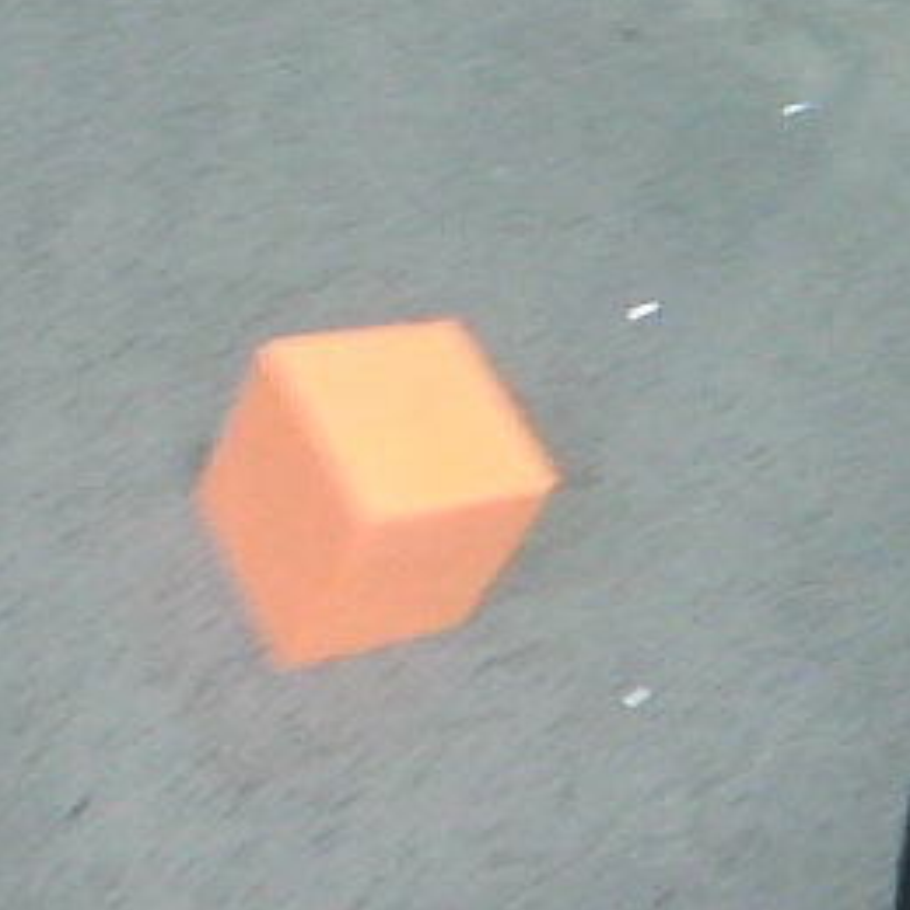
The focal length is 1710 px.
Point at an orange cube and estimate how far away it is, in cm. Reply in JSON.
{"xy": [372, 484], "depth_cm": 41.0}
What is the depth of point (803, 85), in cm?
74.0
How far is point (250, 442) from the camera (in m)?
0.438
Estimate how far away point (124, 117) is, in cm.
56.6
